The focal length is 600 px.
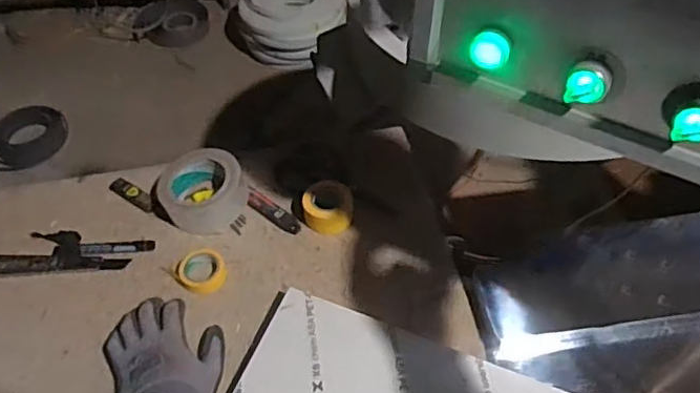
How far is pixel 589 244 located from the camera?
2.518 feet

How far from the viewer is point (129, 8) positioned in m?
2.602

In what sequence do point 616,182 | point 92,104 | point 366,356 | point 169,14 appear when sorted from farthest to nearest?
point 169,14, point 92,104, point 616,182, point 366,356

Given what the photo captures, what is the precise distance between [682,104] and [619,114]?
41 mm

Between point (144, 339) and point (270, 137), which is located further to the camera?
point (270, 137)

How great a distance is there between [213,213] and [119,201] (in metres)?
0.146

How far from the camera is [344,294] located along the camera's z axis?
0.746 meters

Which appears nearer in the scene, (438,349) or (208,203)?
(438,349)

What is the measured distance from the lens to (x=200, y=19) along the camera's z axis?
2.631 m

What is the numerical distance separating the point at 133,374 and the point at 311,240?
10.77 inches

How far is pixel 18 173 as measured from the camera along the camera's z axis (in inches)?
82.86

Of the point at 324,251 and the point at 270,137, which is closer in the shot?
the point at 324,251

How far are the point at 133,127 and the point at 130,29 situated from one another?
57.8cm

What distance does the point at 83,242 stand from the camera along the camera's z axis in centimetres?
79.4

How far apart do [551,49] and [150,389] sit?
0.503m

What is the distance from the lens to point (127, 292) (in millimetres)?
739

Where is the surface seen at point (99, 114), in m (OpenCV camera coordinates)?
(-0.966, -0.316, 2.285)

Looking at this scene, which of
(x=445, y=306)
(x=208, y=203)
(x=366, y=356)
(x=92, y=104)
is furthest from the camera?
(x=92, y=104)

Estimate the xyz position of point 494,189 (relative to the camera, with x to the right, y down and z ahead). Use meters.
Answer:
(0.486, -0.022, 2.057)

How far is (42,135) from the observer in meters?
2.208

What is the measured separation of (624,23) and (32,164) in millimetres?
2195

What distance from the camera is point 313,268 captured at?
763mm

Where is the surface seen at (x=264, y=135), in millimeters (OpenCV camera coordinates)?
(-346, -246, 2422)
